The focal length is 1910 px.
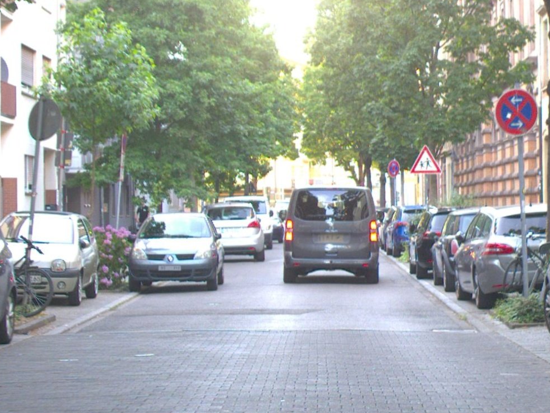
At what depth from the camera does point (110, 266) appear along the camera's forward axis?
35011 mm

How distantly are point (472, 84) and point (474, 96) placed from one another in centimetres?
35

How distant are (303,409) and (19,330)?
8.49 metres

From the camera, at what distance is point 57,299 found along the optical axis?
25.8m

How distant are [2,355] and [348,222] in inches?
688

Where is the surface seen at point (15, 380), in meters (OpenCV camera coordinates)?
(-2.14, 1.43, 15.92)

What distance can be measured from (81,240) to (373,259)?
694cm

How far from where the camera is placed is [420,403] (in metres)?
13.7

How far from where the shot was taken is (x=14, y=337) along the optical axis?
21330 mm

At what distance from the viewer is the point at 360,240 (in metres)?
36.0

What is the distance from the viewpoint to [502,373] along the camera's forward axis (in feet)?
54.8

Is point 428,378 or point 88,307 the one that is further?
point 88,307

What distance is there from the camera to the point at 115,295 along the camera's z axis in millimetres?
32460

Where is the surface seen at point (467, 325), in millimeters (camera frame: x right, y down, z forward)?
(2465, 1519, 24504)

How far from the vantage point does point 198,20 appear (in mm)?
51903

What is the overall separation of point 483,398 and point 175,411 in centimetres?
250

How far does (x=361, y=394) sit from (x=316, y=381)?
1.30 m

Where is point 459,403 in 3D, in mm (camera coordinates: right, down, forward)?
(1324, 1408, 13716)

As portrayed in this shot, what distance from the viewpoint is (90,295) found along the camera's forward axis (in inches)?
1176
